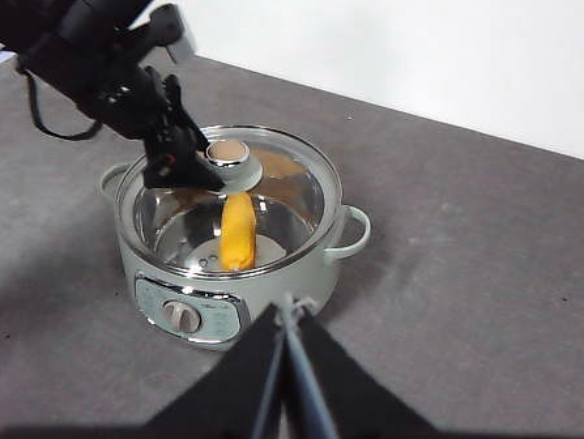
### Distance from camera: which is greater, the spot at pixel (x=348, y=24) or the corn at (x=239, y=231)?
The spot at pixel (x=348, y=24).

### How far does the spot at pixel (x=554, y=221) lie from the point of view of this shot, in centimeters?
78.7 cm.

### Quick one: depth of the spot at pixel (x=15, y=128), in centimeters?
91.6 cm.

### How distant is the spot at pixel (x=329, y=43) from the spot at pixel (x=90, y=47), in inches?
22.8 in.

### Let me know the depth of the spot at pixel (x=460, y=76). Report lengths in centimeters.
89.4 cm.

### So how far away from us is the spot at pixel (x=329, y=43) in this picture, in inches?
37.7 in.

